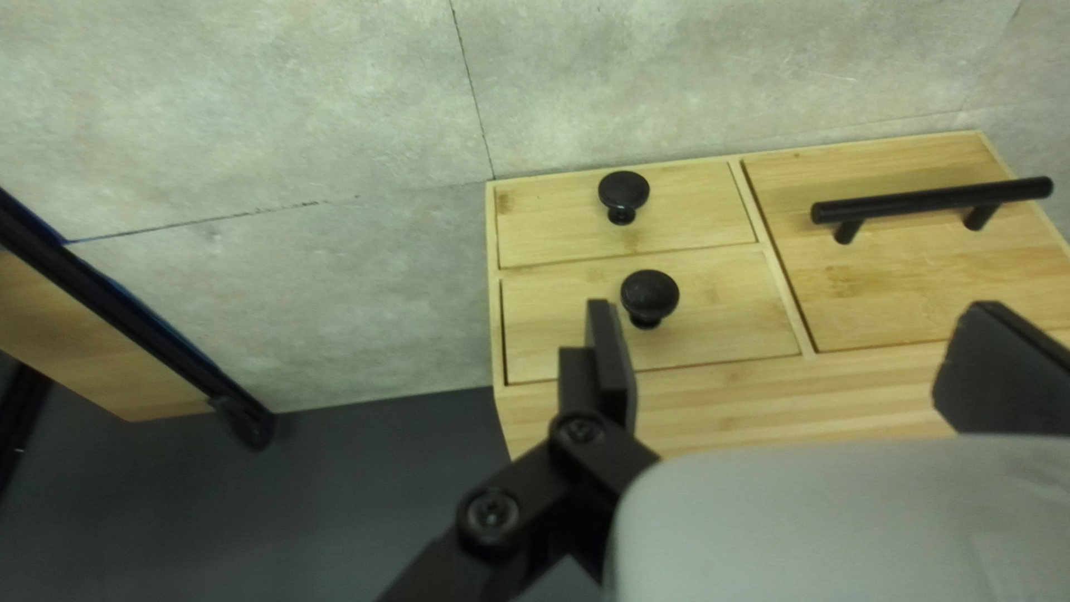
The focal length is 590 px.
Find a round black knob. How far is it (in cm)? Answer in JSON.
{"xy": [648, 289], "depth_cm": 30.8}
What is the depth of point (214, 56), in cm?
31.5
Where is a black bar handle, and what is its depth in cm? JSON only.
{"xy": [986, 195], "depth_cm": 32.6}
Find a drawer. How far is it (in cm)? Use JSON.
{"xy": [726, 325], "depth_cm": 32.0}
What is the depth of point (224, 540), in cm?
65.2
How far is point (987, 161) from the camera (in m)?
0.38
